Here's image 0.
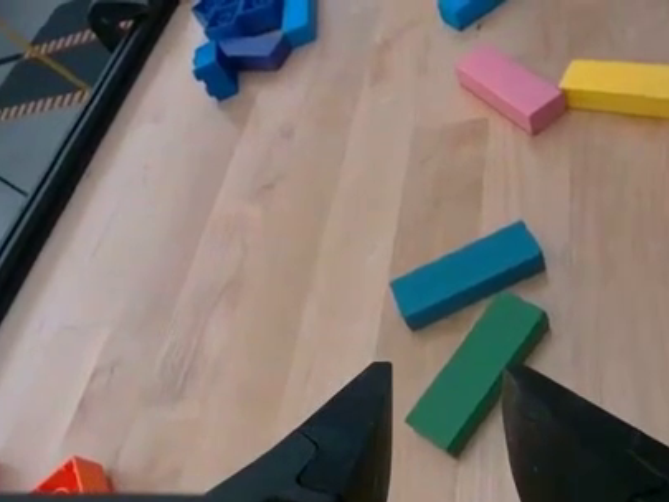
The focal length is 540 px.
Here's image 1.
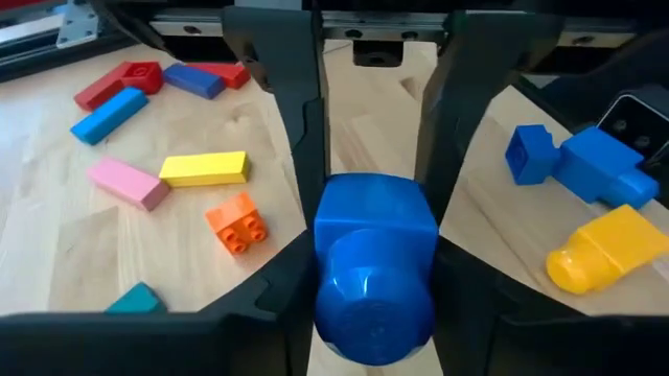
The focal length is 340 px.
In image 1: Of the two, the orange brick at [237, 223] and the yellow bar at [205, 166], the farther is the yellow bar.
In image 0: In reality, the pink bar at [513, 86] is 3.1 centimeters wide.
